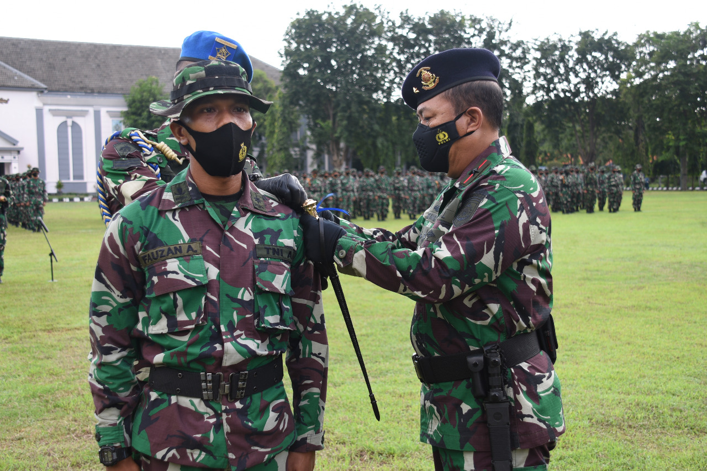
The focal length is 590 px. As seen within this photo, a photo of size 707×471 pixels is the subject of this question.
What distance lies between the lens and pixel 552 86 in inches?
1848

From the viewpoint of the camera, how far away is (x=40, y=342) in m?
6.94

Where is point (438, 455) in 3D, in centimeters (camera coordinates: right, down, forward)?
(36, 93, 250)

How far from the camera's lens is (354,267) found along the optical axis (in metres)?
2.34

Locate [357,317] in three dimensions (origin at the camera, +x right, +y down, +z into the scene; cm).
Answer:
(6, 110, 791)

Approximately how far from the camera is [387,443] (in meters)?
4.19

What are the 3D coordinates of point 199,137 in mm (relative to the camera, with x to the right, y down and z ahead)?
(-597, -378, 2279)

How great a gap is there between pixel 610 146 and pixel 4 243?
49.6 metres

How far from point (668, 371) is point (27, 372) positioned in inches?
242

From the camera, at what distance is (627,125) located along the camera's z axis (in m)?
48.4

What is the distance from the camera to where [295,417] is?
2.46m

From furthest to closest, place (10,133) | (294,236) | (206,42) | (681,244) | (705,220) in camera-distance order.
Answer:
(10,133) → (705,220) → (681,244) → (206,42) → (294,236)

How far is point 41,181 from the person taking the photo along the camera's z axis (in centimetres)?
2339

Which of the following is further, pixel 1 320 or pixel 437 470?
pixel 1 320

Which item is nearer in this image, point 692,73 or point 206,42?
point 206,42

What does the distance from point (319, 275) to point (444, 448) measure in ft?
2.87

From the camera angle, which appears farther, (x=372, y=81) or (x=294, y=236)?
(x=372, y=81)

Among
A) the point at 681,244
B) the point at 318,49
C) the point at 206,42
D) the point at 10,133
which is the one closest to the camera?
the point at 206,42

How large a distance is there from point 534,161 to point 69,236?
126 feet

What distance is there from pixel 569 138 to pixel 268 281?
54658 mm

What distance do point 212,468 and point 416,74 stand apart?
1826 mm

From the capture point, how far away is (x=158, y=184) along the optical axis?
3389mm

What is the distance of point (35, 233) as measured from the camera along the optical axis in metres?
21.6
